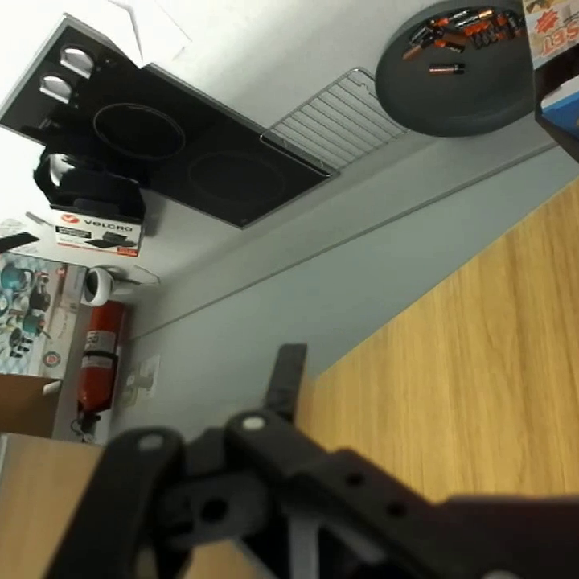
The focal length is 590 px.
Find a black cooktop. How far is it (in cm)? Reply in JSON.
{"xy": [186, 147], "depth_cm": 103.1}
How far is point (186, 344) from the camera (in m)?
1.45
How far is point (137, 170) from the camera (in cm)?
109.3
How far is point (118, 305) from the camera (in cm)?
169.8
